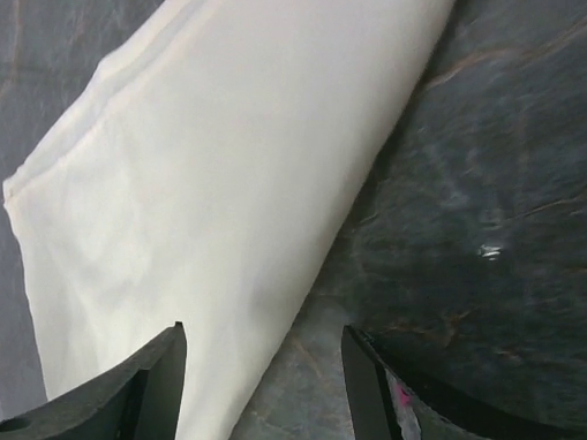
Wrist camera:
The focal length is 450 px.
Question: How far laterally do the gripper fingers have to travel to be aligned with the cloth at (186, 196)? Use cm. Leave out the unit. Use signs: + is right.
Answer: -3.6

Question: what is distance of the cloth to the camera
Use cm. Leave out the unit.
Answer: 20.9

